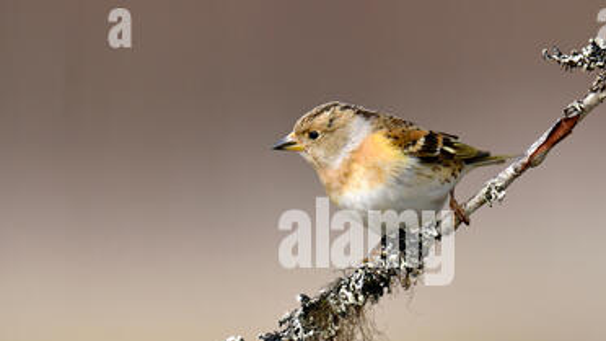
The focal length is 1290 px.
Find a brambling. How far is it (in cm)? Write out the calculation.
Pixel: (383, 160)
Opposite edges: (284, 137), (510, 157)
Size in the image = √((510 − 284)² + (157 − 137)²) = 227 px
Physical size ≈ 12.8 cm
Distance from the camera = focal length × physical size ÷ size in the image = 1290 × 12.8 ÷ 227 = 72.7 cm
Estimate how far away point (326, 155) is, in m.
0.734
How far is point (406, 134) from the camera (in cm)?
73.9
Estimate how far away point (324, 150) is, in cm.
73.4
